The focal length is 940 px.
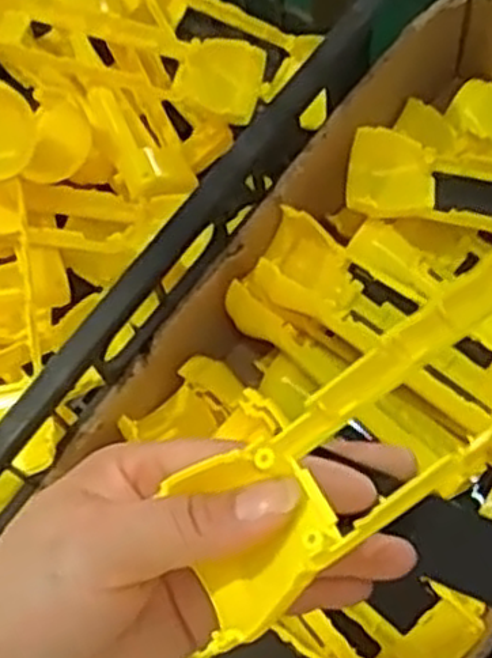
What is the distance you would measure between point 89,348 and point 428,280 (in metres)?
0.20

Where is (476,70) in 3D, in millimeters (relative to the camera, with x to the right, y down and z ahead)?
(143, -159, 593)

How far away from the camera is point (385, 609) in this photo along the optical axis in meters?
0.46

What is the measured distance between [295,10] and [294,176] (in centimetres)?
11.9

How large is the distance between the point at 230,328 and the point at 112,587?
0.29 m

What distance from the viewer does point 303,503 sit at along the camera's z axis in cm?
26.3

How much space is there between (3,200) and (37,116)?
5.6cm

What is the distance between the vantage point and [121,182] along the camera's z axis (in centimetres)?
56.6

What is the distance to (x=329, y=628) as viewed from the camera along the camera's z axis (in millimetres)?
445

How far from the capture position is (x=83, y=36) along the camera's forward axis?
59.9 centimetres

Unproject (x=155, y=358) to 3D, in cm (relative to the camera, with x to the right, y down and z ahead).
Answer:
(-4.7, 1.6, 50.3)

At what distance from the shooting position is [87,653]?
26.6 cm

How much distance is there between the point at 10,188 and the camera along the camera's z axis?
540mm

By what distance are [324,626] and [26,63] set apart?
0.37 metres

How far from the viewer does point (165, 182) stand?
55.4cm

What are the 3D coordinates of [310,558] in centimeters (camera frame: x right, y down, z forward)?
(1.7, 6.1, 24.4)

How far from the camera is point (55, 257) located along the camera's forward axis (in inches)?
21.85
